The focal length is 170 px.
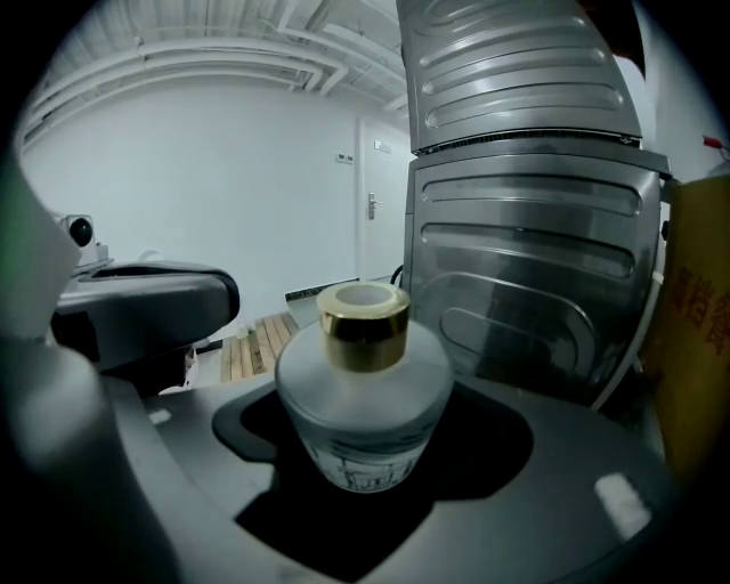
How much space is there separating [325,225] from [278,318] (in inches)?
41.02

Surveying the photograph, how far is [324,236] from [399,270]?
0.922 meters

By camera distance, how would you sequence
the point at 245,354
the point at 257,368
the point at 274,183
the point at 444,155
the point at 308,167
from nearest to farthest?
1. the point at 444,155
2. the point at 257,368
3. the point at 245,354
4. the point at 274,183
5. the point at 308,167

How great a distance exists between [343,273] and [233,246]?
45.40 inches

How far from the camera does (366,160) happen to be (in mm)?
1709

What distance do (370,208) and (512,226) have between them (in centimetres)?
189.5

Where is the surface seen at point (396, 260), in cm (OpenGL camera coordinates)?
(39.3, 38.8, -239.4)

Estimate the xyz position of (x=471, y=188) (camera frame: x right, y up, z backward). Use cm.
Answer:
(19.4, 18.7, -27.0)

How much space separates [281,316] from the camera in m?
1.580

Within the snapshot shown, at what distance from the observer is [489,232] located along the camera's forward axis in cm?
26.6

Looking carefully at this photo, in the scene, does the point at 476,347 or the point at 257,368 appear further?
the point at 257,368

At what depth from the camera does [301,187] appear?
142.2cm

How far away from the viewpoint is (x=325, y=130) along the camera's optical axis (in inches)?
52.87

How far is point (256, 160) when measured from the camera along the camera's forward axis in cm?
110.6

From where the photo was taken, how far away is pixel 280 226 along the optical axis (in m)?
1.419

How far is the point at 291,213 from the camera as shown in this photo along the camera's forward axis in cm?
144.7

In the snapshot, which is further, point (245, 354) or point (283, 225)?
point (283, 225)

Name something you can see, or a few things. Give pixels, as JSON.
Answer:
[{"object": "frosted glass bottle", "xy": [362, 395]}, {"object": "gold cap", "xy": [362, 324]}]
